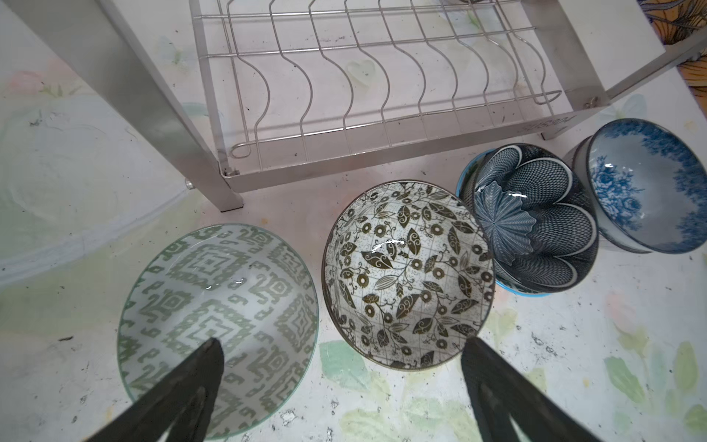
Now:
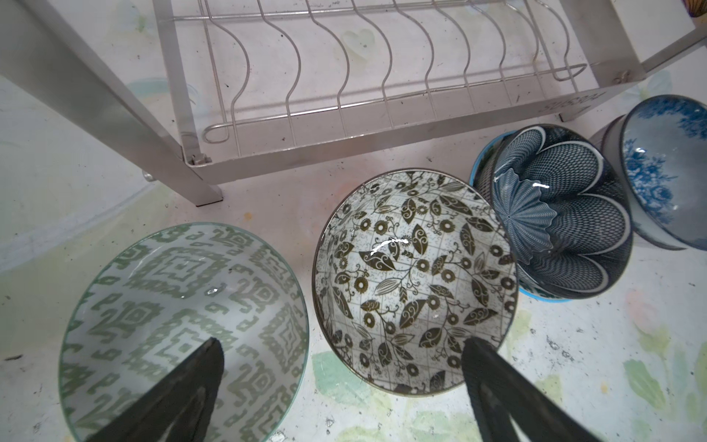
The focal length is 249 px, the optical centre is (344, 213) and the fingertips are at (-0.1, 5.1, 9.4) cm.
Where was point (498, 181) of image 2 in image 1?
[483, 192]
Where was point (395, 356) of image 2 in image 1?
[391, 340]
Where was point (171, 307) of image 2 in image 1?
[199, 297]
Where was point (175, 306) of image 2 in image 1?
[203, 296]
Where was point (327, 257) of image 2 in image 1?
[334, 253]
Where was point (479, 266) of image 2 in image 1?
[463, 263]
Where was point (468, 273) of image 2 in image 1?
[455, 270]
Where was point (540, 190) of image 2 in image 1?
[521, 200]
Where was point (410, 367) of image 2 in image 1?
[404, 349]
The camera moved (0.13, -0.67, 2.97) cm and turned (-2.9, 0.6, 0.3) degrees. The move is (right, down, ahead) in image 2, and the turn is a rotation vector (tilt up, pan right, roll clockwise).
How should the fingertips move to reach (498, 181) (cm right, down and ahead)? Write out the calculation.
Same point in image 1: (483, 192)
Lens distortion: small
With the camera's turn undone = (483, 192) rotated by (2.9, -0.6, -0.3) degrees = (480, 179)
Disparity in x = 480 - 498 = -18 px
Pixels from centre = 480 - 344 = 136 px
Depth = (focal length * move right - pixels from centre * move ahead) / disparity = (249 * 0.13 - 136 * 2.97) / (-18) = (32.37 - 403.92) / (-18) = -371.55 / (-18) = 20.6 cm
Right of the camera: about 12.7 cm
Down from the camera: about -2.5 cm
Offset = (right, down, depth) - fingertips = (12.7, -2.5, 20.6) - (-0.1, 5.1, 9.4) = (12.8, -7.6, 11.2) cm
Between the fingers? no
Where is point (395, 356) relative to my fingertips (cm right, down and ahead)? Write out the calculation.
Same point in image 1: (391, 340)
Lens distortion: small
With the camera's turn undone = (391, 340) rotated by (2.9, -0.6, -0.3) degrees = (388, 324)
Disparity in y = 324 - 356 = -32 px
Pixels from centre = 324 - 213 = 111 px
Depth = (focal length * move down - pixels from centre * move ahead) / disparity = (249 * (-0.67) - 111 * 2.97) / (-32) = (-166.83 - 329.67) / (-32) = -496.5 / (-32) = 15.5 cm
Right of the camera: about 3.2 cm
Down from the camera: about 8.4 cm
Offset = (right, down, depth) - fingertips = (3.2, 8.4, 15.5) - (-0.1, 5.1, 9.4) = (3.3, 3.3, 6.1) cm
Between the fingers? no
